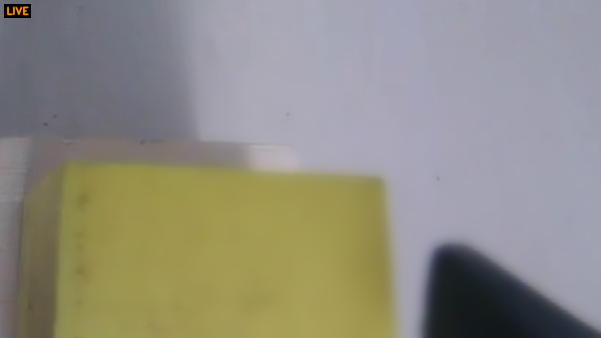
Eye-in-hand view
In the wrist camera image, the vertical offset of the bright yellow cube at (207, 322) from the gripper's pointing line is 0.2cm down.
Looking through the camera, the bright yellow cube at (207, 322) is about 11.9cm away.
